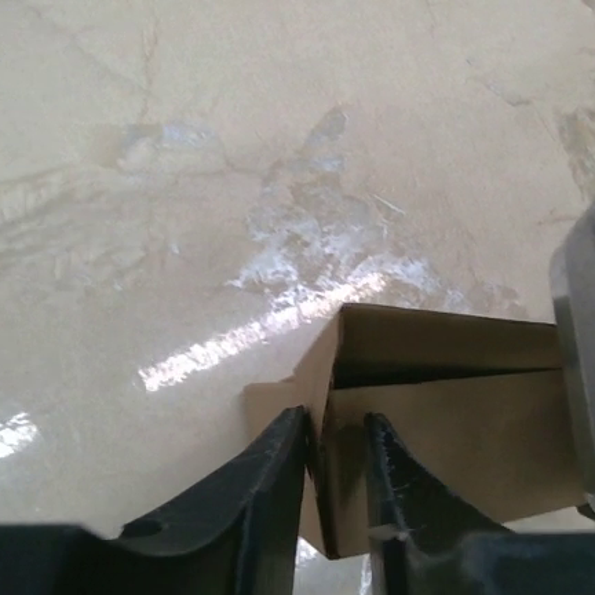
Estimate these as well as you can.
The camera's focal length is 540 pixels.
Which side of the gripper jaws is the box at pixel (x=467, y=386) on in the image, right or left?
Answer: right
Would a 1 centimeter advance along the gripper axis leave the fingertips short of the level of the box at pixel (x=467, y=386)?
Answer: Yes
